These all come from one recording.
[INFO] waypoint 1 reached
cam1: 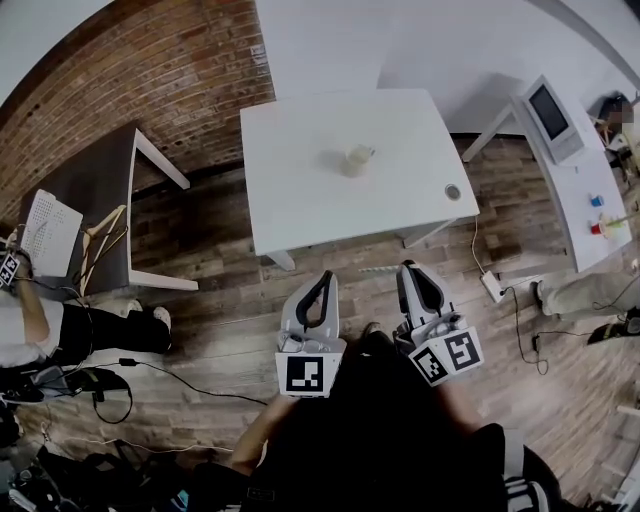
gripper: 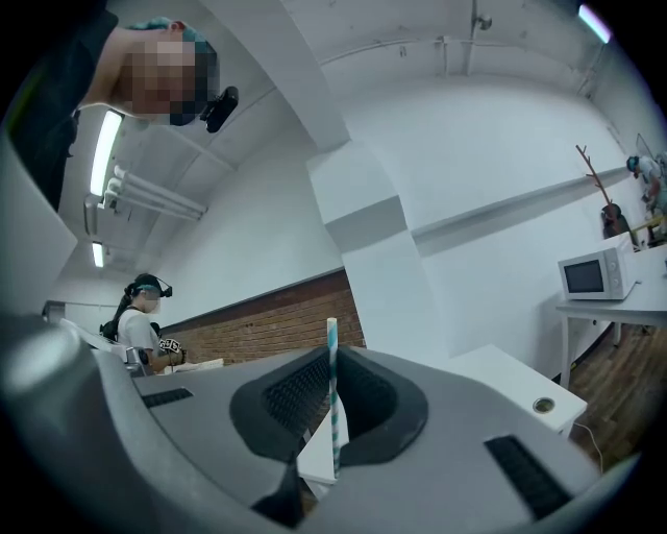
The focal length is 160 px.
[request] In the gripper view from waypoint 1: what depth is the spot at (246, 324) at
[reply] 1.31m
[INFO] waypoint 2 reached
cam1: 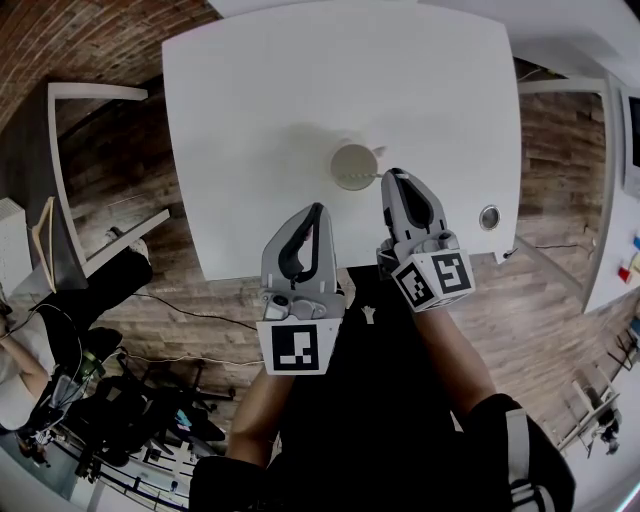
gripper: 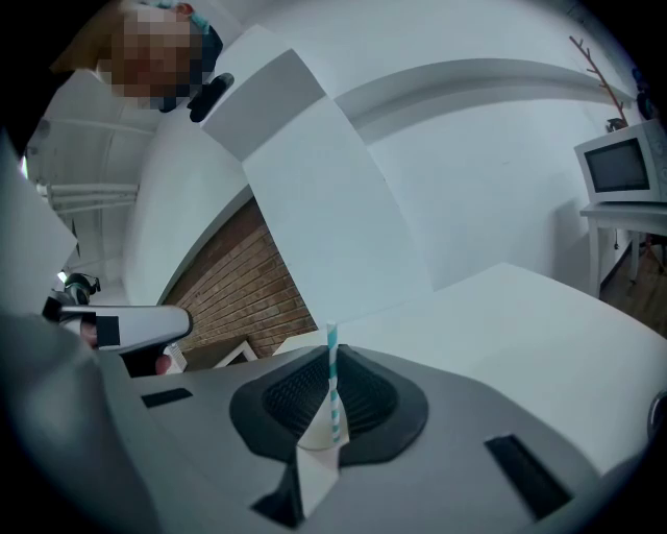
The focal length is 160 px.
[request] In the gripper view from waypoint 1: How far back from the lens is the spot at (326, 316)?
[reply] 1.07m
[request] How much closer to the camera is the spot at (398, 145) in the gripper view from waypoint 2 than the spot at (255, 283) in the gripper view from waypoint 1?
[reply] 0.67m
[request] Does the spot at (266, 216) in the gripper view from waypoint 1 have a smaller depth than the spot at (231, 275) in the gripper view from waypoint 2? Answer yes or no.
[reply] No
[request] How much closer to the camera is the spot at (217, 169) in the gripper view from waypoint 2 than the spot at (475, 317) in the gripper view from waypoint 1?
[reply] 0.14m
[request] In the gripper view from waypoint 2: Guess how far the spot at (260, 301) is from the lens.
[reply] 0.83m
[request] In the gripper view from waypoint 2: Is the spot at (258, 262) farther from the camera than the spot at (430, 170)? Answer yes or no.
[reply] Yes
